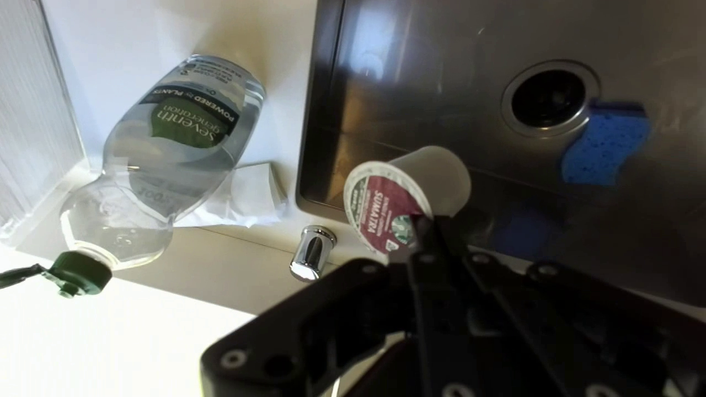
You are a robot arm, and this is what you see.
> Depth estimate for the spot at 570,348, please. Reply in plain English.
Looking through the camera, the spot at 570,348 is about 3.2 inches away.
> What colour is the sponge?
Blue
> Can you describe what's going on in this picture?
A dark gripper is holding a coffee pod near the edge of a metal sink. A blue sponge sits by the drain, and a clear bottle of Seventh Generation soap is on the pale counter to the left. A small shiny chrome fitting is on the counter next to the sink.
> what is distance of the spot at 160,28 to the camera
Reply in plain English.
The estimated depth of the spot at 160,28 from the camera is 13.7 inches.
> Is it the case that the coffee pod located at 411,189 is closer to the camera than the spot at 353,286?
No
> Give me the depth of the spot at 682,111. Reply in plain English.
The spot at 682,111 appears at a camera distance of 19.0 inches.
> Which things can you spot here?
I can see a clear soap bottle, a coffee pod, a sponge, a metal sink with a drain, a small chrome fitting and part of a black gripper.
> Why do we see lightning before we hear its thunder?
Light travels much faster than sound, so the flash reaches us first.
